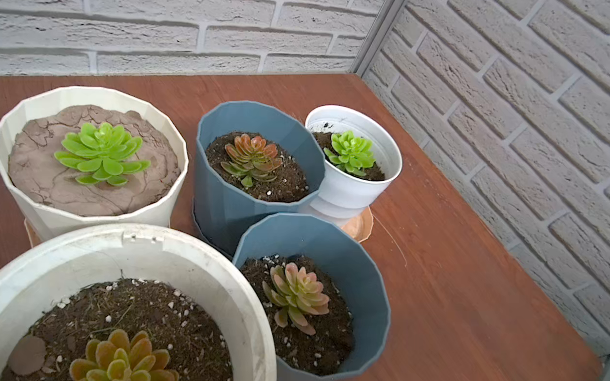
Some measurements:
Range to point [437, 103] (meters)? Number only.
0.737

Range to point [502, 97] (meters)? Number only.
0.647

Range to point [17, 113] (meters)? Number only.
0.245

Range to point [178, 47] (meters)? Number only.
0.565

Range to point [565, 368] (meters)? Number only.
0.506

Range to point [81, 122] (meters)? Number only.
0.281

